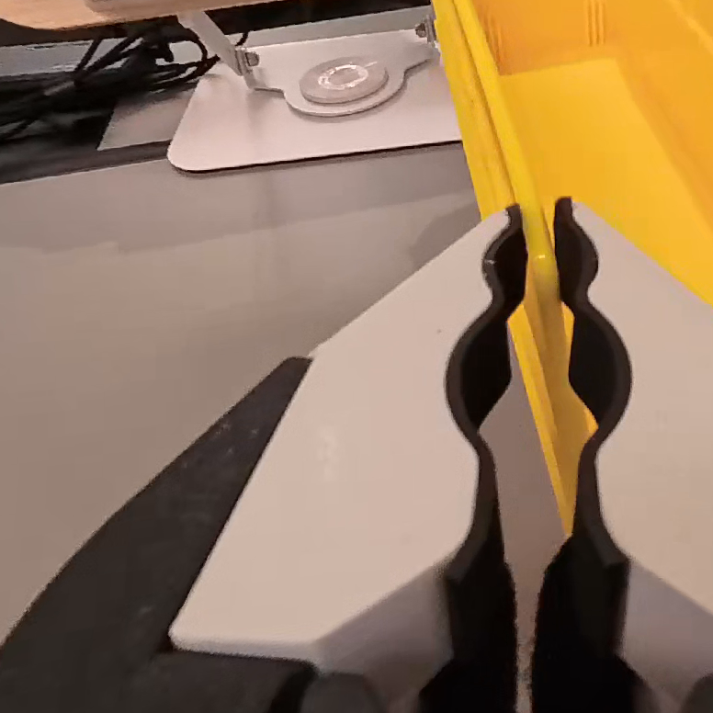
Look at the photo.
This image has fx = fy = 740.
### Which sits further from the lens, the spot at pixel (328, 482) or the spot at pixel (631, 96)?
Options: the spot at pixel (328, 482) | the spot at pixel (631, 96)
the spot at pixel (631, 96)

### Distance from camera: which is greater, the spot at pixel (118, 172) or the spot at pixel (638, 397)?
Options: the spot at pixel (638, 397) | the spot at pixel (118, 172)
the spot at pixel (118, 172)

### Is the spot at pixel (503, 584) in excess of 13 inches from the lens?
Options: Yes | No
No

